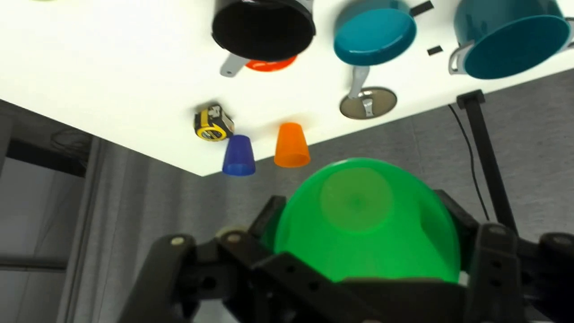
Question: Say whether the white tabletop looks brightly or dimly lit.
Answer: Brightly lit

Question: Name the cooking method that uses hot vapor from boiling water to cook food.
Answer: Steaming

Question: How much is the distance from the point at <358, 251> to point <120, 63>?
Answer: around 53.1 centimeters

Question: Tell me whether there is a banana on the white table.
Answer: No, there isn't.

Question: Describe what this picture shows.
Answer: A tilted view from a gripper with a large round green object at its jaws shows a white table holding pots, small blue and orange cups and a tape measure, with grey curtain-like fabric beyond it.

